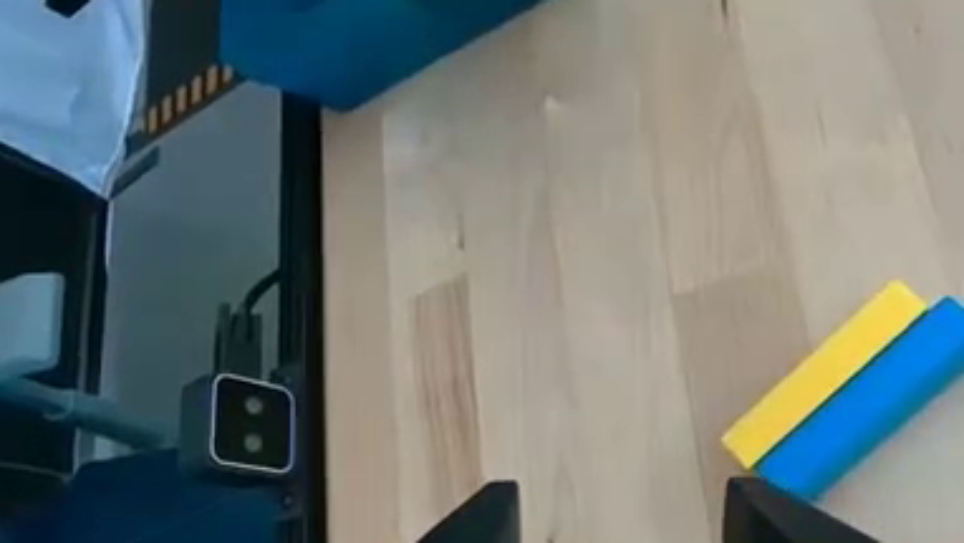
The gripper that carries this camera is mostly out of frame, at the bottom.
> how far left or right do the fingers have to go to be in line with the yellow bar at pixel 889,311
9.4 cm to the right
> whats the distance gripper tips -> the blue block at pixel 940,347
16.5 cm
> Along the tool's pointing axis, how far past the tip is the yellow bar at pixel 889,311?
14.0 cm
